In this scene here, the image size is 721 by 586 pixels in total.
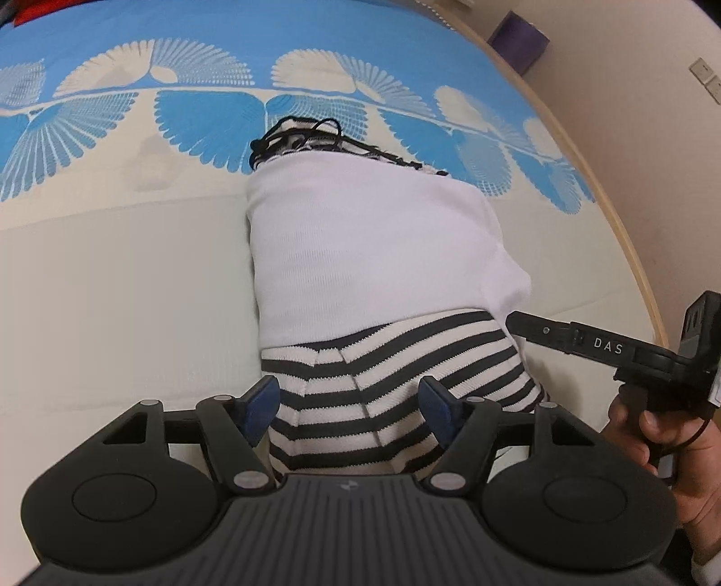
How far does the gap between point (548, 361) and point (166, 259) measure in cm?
41.4

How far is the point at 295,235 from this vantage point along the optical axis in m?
0.200

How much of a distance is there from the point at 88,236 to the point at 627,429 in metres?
0.460

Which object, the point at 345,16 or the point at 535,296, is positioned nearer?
the point at 535,296

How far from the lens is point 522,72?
41.49 inches

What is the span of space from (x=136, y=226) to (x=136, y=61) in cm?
30.3

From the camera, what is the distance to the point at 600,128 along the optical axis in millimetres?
886

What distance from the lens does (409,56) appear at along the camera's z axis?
0.577m

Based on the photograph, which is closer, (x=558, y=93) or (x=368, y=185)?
(x=368, y=185)

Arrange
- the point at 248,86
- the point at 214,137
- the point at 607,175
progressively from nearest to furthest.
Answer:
1. the point at 214,137
2. the point at 248,86
3. the point at 607,175

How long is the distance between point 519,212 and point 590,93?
3.393 feet

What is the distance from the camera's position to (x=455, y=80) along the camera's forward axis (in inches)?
24.06

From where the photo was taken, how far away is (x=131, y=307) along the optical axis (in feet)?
0.666

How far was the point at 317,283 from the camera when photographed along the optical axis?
19.3 cm

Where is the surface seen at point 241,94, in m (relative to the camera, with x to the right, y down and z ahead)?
(-0.135, -0.255, 0.334)

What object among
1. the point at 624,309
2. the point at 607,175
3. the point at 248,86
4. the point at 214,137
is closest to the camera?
the point at 214,137

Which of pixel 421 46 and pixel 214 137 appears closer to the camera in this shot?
pixel 214 137

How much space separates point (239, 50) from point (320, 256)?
1.378ft

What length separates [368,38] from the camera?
546mm

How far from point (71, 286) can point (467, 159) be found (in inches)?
20.27

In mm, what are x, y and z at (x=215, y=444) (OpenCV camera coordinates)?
(-34, 34, 73)

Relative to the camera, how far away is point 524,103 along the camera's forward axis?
768 millimetres

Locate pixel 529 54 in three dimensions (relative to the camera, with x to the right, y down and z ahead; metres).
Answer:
(0.734, -1.039, 0.954)
